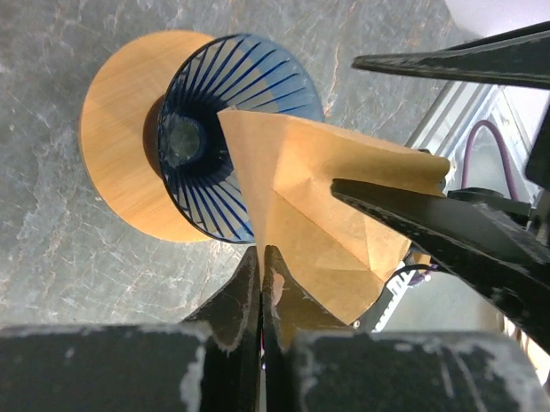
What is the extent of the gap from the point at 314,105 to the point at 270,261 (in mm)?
109

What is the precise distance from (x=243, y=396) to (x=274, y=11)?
1.222 feet

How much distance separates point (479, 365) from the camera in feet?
0.103

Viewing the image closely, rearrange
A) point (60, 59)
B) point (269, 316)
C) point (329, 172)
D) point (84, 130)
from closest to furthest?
point (269, 316) < point (329, 172) < point (84, 130) < point (60, 59)

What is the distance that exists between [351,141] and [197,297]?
245 mm

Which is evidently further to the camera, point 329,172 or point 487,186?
point 487,186

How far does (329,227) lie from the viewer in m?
0.178

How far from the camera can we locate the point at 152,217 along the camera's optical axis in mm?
211

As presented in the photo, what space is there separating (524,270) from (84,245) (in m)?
0.282

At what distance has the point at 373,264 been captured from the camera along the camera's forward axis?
0.582ft

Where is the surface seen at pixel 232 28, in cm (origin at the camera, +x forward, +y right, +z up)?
(34.0, -3.8, 15.8)

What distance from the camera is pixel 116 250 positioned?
0.305 meters

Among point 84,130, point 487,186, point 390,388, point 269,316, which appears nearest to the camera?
point 390,388

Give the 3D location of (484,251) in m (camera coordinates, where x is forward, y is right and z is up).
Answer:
(0.125, 0.068, -0.015)

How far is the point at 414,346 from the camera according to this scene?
0.032m

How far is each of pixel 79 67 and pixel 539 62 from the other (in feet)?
0.926

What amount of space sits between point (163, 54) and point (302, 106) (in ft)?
0.263

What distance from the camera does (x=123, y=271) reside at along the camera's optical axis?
1.015ft

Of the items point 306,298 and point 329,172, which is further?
point 329,172

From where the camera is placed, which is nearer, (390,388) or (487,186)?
(390,388)

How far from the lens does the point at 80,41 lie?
275mm

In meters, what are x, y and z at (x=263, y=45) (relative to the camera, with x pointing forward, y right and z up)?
(0.175, -0.005, 0.074)

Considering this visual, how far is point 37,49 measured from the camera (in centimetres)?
26.1
